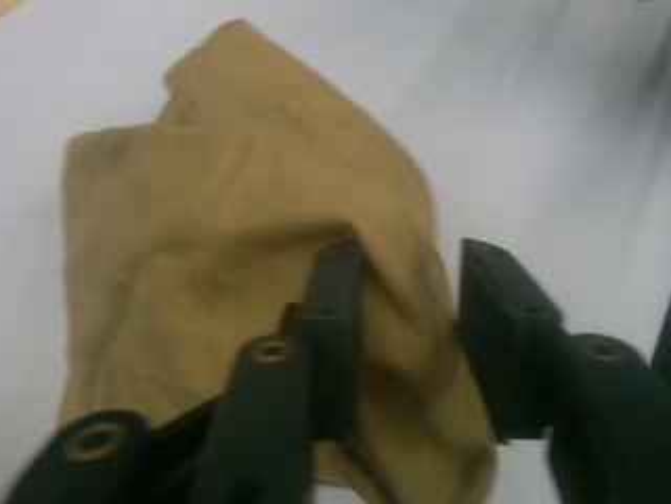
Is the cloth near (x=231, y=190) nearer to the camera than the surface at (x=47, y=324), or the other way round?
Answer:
cloth near (x=231, y=190)
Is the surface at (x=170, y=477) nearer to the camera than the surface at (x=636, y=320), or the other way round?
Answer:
surface at (x=170, y=477)
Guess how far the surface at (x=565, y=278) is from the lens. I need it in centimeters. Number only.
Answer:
28.1
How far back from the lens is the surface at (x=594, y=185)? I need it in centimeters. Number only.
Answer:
30.8
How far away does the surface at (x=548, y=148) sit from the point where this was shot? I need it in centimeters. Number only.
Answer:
31.9
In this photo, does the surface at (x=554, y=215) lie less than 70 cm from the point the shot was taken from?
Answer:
Yes
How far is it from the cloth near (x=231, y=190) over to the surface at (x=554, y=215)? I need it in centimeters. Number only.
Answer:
23.9
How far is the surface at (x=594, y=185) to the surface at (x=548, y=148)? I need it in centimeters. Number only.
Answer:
4.2
